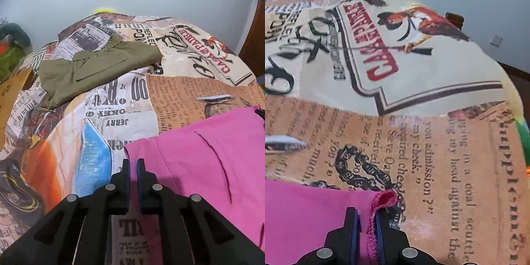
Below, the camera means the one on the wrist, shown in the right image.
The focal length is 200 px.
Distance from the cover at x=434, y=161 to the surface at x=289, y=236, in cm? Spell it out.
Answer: twelve centimetres
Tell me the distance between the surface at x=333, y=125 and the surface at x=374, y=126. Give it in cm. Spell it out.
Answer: four centimetres
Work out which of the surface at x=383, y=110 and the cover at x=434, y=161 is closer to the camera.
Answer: the cover at x=434, y=161
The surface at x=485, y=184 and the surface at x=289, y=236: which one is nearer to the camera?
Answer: the surface at x=289, y=236
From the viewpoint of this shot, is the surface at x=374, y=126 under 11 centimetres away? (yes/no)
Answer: no
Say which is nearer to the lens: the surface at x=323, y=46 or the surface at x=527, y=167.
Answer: the surface at x=527, y=167
